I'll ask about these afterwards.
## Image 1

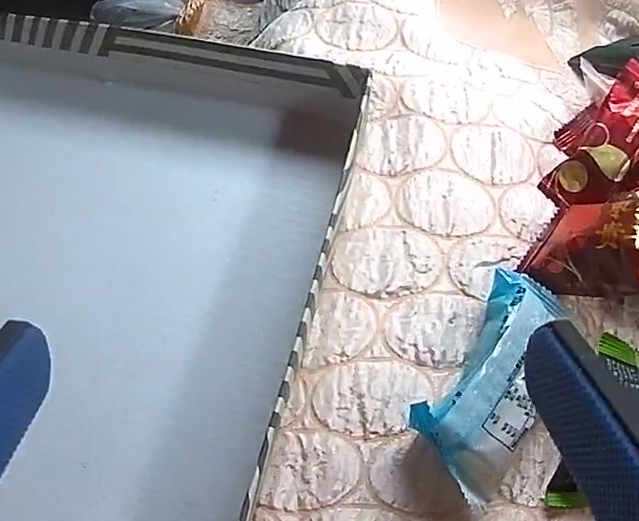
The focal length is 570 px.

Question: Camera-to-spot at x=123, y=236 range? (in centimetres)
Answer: 23.3

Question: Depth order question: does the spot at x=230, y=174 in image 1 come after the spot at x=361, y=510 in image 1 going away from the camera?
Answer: Yes

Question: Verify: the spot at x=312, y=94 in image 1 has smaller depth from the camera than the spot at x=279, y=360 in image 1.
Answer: No

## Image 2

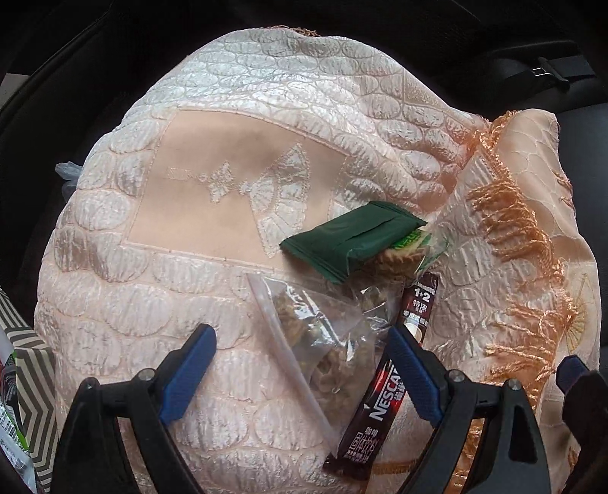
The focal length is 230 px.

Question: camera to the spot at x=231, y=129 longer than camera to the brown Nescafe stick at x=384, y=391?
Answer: Yes

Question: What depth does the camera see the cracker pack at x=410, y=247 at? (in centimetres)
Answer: 14.0

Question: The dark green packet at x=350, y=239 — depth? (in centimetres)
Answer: 13.4

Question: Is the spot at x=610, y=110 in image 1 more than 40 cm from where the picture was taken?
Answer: No

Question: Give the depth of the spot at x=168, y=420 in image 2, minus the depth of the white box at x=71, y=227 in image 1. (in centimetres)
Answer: -18.0

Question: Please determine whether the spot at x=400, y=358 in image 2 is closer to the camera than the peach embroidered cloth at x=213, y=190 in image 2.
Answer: Yes

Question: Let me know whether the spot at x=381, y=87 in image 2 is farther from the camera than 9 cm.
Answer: Yes

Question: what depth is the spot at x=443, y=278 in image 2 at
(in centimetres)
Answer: 15.0

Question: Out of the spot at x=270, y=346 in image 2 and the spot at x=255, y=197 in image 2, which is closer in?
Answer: spot at x=270, y=346 in image 2

